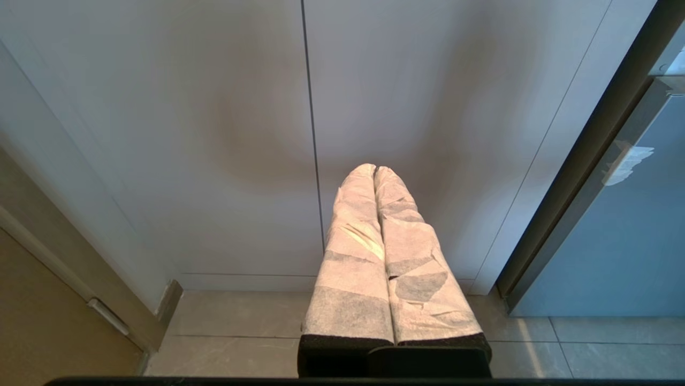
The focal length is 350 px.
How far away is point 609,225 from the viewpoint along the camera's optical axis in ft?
2.497

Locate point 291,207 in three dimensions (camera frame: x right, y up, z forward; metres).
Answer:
(-0.113, -0.032, 0.860)

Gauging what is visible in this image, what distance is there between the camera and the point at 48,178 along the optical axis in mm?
640

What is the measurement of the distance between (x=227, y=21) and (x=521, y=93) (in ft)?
1.681

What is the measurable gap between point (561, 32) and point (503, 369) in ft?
2.917

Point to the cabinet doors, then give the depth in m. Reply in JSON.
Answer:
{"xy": [241, 133], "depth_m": 0.700}

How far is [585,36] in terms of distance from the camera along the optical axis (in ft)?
1.825

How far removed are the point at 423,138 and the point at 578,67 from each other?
0.281 meters

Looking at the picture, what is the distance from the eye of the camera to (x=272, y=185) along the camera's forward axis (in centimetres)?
80.4

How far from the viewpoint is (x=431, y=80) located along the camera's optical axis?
61.5cm

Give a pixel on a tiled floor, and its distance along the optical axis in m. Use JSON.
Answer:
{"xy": [241, 322], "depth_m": 1.093}

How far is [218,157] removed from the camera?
29.29 inches

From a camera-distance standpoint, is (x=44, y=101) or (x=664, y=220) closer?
(x=44, y=101)

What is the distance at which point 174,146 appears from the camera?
0.722m

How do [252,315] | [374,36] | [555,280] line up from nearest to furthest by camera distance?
[374,36]
[555,280]
[252,315]

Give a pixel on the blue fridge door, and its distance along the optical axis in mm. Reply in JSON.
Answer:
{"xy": [615, 242], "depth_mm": 802}

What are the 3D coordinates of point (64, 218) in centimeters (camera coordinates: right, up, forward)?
(-51.8, -4.6, 67.3)

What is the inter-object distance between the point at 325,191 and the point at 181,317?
0.663 meters

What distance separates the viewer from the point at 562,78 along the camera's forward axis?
1.999 ft

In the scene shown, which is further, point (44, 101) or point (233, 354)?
point (233, 354)
